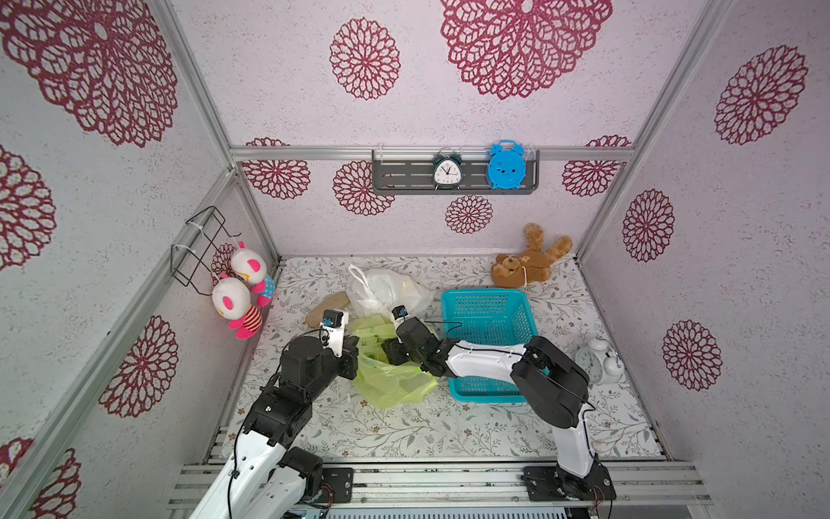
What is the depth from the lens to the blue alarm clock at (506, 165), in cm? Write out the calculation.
Edge pixels: (486, 165), (526, 165)
Real size ≈ 11.3 cm
Size in pixels = 526 − 486 = 40 px
Focal length ≈ 320 px
Depth = focal length × real size / size in pixels = 320 × 11.3 / 40 = 90.4 cm
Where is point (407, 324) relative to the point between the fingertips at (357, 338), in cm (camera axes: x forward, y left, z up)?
0.0, -11.6, 3.3
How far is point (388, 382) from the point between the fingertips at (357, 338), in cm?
12.3
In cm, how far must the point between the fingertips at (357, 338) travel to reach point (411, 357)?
14.3
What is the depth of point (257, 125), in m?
0.902
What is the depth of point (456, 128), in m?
0.914
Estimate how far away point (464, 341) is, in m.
0.681
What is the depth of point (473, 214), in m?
1.154
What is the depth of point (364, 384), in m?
0.821
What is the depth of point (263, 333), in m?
1.034
